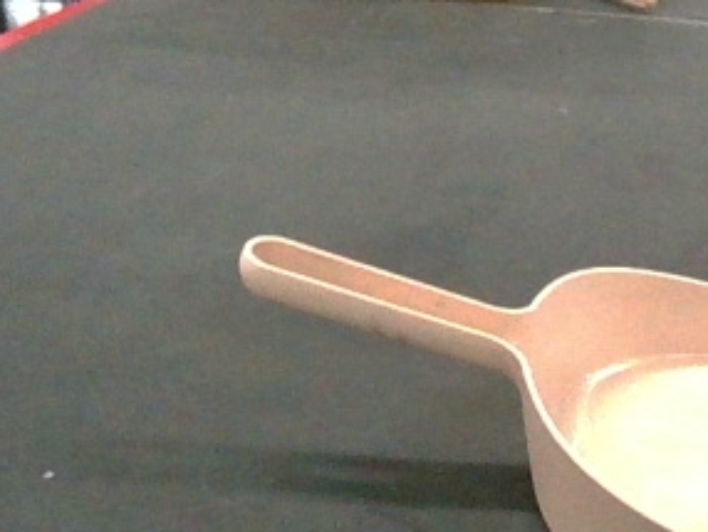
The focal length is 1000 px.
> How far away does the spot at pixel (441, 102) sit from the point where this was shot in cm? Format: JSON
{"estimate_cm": 102.3}
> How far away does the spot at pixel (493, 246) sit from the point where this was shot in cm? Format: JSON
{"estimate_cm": 69.5}
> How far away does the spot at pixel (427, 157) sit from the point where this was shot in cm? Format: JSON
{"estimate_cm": 87.4}
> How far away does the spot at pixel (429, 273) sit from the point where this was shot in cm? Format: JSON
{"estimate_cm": 65.0}
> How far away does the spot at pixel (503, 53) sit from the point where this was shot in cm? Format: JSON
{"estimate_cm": 120.9}
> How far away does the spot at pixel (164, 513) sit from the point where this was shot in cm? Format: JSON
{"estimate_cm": 43.1}
